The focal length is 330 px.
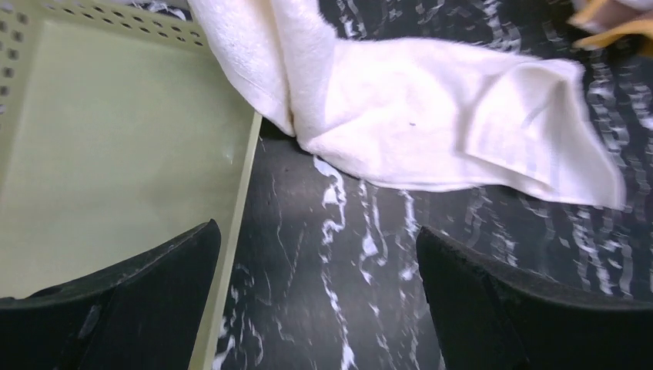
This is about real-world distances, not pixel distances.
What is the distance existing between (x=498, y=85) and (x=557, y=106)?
2.65 inches

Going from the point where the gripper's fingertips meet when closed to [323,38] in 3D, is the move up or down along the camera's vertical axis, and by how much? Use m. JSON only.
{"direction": "up", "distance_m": 0.107}

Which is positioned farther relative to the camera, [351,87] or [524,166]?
[524,166]

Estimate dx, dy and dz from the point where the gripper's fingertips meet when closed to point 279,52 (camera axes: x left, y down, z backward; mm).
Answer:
(24, -106, -63)

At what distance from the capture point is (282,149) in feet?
1.026

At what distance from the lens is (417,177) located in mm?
324

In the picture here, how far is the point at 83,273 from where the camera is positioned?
0.279 meters

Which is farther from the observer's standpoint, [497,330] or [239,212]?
[239,212]

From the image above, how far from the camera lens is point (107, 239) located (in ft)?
0.928

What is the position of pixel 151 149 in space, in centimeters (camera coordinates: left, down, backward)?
(14.8, -3.4, -29.0)

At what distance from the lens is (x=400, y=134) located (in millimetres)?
318

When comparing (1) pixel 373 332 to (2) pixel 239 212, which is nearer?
(2) pixel 239 212

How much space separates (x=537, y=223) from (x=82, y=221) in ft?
1.454

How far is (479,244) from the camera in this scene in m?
0.343

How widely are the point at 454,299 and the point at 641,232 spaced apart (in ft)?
1.391

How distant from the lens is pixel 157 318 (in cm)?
9.5

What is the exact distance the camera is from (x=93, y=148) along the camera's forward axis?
0.283 metres

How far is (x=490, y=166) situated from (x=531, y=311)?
0.298m

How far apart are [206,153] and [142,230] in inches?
3.38

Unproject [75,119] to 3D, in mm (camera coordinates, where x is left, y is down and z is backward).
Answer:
(209, -59, -281)

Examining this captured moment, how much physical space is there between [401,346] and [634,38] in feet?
1.426

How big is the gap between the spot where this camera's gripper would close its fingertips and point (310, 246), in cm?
16.9

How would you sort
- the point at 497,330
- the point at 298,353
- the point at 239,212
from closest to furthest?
the point at 497,330, the point at 239,212, the point at 298,353

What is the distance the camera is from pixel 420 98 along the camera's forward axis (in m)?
0.325

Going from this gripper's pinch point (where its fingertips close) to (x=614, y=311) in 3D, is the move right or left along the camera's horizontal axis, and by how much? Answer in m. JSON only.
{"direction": "right", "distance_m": 0.044}

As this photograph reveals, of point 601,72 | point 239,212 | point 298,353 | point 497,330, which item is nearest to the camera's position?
point 497,330

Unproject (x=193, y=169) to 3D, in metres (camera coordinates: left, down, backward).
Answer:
(0.113, -0.016, -0.295)
